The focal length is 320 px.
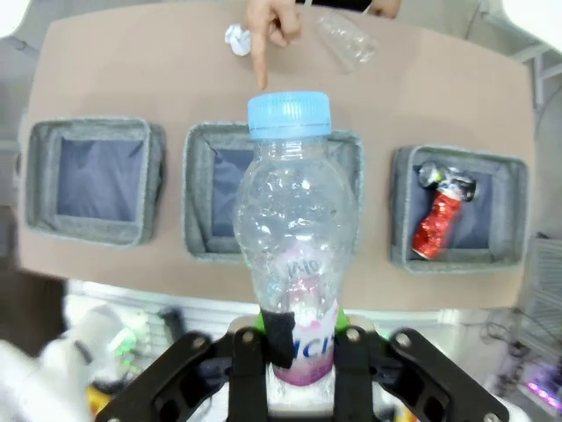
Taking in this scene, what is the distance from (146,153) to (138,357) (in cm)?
53.5

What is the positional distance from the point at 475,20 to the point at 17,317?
274.4 centimetres

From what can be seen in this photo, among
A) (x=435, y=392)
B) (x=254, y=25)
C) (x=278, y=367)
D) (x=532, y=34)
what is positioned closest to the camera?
(x=435, y=392)

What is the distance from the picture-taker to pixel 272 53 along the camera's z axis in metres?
0.553

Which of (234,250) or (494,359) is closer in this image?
(234,250)

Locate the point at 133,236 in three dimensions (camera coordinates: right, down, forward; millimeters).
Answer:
(-283, 39, 554)

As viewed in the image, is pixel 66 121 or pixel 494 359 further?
pixel 494 359

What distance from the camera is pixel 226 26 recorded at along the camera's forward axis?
54.6 cm

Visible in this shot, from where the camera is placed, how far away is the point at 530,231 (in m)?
1.492

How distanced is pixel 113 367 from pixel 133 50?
726 millimetres

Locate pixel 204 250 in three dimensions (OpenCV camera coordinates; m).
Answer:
(-0.138, 0.058, 0.534)

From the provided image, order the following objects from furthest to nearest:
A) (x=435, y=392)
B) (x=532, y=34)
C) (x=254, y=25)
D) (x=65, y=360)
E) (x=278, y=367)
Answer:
(x=532, y=34) → (x=65, y=360) → (x=254, y=25) → (x=278, y=367) → (x=435, y=392)

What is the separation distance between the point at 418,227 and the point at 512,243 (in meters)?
0.232

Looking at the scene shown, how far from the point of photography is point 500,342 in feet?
5.011

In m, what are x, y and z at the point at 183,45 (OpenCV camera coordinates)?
(-0.200, -0.336, 0.546)

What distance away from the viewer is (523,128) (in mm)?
577

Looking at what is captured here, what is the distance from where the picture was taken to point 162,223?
571 millimetres

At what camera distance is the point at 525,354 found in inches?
60.82

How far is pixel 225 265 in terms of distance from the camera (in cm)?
58.1

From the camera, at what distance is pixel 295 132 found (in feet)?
0.332

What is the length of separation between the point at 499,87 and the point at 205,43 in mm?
646

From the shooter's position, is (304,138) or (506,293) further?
(506,293)

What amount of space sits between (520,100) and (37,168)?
3.548 feet
